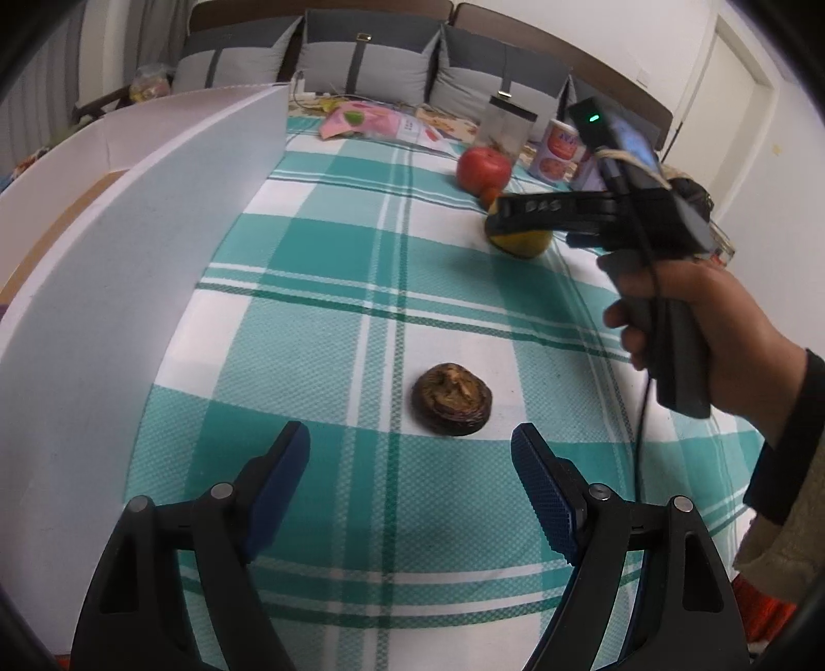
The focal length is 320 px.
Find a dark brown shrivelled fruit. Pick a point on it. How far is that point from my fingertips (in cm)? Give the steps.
Where the fingertips would meet: pixel (407, 424), depth ≈ 13.1 cm
Dark brown shrivelled fruit: pixel (452, 399), depth ≈ 15.1 cm
Forward = object depth - fingertip depth = 15.1 - 13.1 = 2.0 cm
Right of the fingertips ≈ 2.2 cm
Down from the fingertips ≈ -0.7 cm
Total distance = √(forward² + right² + down²) = √(2.0² + 2.2² + (-0.7)²) = 3.1 cm
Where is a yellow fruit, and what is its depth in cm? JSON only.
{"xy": [521, 245], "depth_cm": 26.7}
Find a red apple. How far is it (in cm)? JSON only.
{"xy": [483, 168], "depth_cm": 32.3}
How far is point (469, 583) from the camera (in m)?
0.12
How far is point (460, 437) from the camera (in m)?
0.16
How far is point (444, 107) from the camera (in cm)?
100.8
